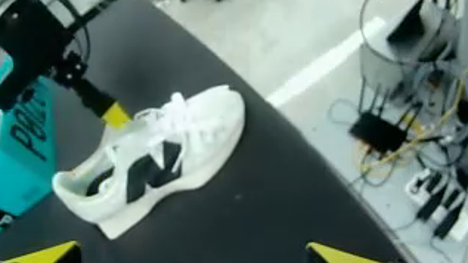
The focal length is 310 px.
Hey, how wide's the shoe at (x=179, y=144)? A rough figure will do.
roughly 0.11 m
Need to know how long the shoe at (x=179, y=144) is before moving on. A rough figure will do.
roughly 0.28 m
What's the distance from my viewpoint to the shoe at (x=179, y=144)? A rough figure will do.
roughly 0.40 m
